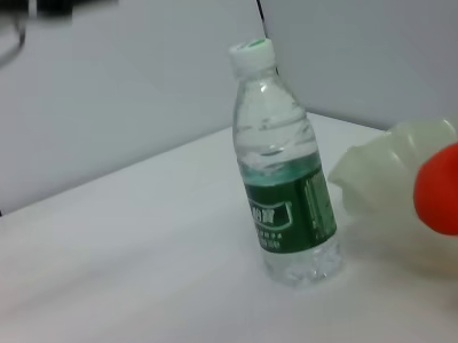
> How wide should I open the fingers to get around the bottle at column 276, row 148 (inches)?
~2.2 inches
